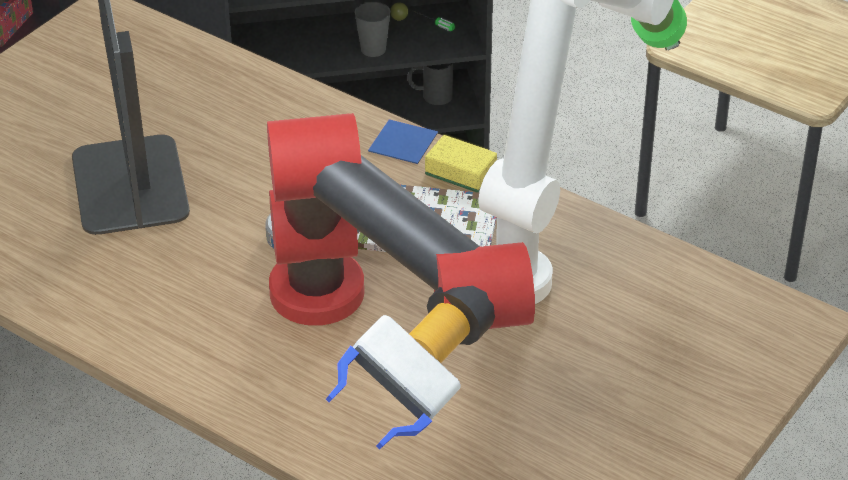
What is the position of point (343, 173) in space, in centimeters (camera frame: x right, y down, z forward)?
(-10.7, -8.8, 254.7)

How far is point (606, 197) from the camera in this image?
442.7 centimetres

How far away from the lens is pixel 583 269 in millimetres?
2934

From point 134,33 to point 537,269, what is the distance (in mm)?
949

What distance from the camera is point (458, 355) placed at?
9.175 feet

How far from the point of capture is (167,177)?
3085 mm

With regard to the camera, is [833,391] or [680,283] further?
[833,391]

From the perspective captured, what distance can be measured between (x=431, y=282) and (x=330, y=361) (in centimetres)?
33.2

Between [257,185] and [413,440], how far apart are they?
1.992 feet

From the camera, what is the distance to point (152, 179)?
10.110 ft

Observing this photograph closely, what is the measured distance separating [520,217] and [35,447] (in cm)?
150.3

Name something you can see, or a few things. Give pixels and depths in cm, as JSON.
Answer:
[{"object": "monitor", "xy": [108, 161], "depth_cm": 311.6}]

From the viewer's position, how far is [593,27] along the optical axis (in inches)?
194.02

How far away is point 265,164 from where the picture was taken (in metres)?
3.124

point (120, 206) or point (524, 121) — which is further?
point (120, 206)

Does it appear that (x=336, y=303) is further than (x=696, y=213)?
No

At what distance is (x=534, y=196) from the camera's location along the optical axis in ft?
8.986

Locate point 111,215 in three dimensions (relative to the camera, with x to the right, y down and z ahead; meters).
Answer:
(-0.491, -0.039, 3.016)
